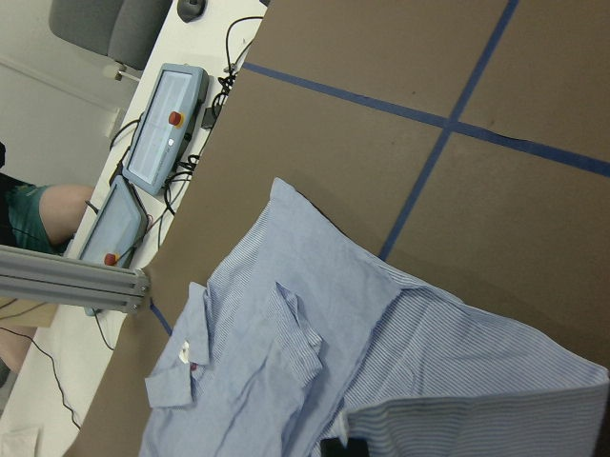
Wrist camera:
Can you tell me whether the surface at [579, 195] or the surface at [250, 59] is closer to the camera?

surface at [579, 195]

Estimate how far the surface at [250, 59] lies from the surface at [579, 195] in the physical scene. I need it in cm. Number only.

52

The surface at [389, 345] vs the surface at [500, 414]: is the first one nearer the camera? True or false?

false

Is the surface at [552, 113] more in the foreground than the surface at [295, 119]? True or false?

true

From this vantage point, how far off is the surface at [551, 347], in cm? Number only.

30

